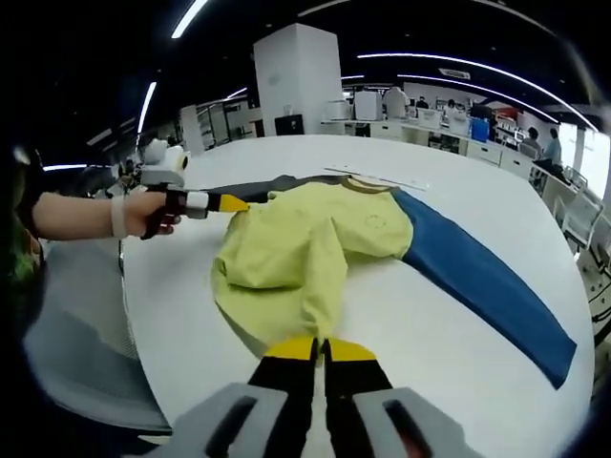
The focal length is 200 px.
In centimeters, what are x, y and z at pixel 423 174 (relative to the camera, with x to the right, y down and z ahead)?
(29.2, -19.0, 47.7)

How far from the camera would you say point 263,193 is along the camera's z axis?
0.415 m

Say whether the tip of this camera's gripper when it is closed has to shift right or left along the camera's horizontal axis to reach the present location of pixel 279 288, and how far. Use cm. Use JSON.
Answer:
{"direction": "left", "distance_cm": 5.1}

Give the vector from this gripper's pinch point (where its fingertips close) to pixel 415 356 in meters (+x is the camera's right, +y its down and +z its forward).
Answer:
(0.074, 0.043, 0.012)

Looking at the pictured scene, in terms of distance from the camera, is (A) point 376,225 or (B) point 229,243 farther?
(A) point 376,225

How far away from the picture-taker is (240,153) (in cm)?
97.6

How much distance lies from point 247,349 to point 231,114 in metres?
6.317

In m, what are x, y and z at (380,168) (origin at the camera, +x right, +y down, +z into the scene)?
(0.177, -0.209, 0.517)

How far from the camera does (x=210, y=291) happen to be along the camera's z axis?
22.2 cm

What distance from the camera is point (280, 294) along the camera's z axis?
19.9 centimetres

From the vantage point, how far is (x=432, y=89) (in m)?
4.011

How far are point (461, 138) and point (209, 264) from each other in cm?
234.5

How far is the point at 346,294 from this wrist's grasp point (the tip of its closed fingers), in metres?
0.080

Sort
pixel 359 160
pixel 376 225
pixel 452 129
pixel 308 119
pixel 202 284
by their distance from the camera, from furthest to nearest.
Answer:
pixel 308 119 > pixel 452 129 > pixel 359 160 > pixel 376 225 > pixel 202 284

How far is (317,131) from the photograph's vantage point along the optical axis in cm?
268.6

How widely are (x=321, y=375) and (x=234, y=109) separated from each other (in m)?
6.573

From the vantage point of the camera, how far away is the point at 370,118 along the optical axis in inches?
80.77

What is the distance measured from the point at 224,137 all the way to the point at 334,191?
627.8 cm

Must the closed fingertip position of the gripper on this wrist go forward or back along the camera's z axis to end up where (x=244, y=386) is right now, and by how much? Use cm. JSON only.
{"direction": "back", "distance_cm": 7.2}

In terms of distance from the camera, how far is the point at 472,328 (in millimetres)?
144

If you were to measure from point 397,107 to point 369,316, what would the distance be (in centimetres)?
423.9

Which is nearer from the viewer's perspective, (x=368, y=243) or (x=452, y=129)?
(x=368, y=243)

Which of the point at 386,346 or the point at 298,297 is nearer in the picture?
the point at 386,346

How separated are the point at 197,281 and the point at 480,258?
15.54 inches

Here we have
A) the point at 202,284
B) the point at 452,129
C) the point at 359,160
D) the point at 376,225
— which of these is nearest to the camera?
the point at 202,284

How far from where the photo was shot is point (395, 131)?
1.894 metres

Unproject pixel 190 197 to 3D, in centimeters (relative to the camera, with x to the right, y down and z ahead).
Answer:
(-17.6, -6.3, 23.6)
